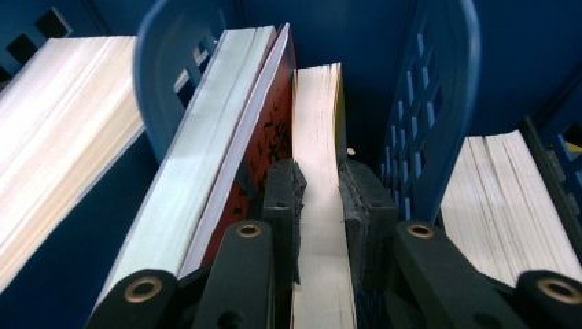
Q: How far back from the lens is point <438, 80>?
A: The estimated depth of point <438, 80> from the camera is 9.0 centimetres.
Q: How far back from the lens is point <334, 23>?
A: The estimated depth of point <334, 23> from the camera is 14.2 centimetres.
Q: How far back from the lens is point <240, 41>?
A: The estimated depth of point <240, 41> from the camera is 12.5 centimetres.
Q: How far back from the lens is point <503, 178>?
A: The estimated depth of point <503, 178> from the camera is 11.5 centimetres.
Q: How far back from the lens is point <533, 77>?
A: The estimated depth of point <533, 77> from the camera is 14.6 centimetres.
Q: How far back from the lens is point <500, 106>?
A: The estimated depth of point <500, 106> from the camera is 16.2 centimetres.
